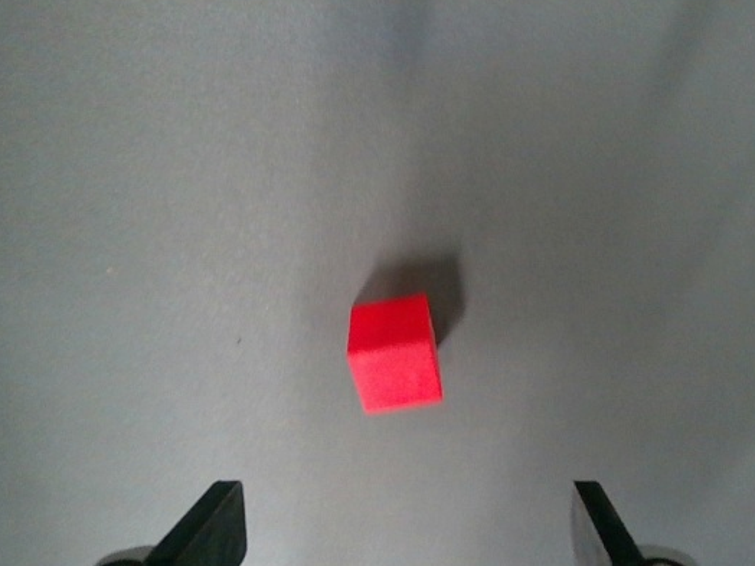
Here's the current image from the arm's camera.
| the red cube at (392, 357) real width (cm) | 3.6 |
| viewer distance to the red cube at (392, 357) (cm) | 22.9 |
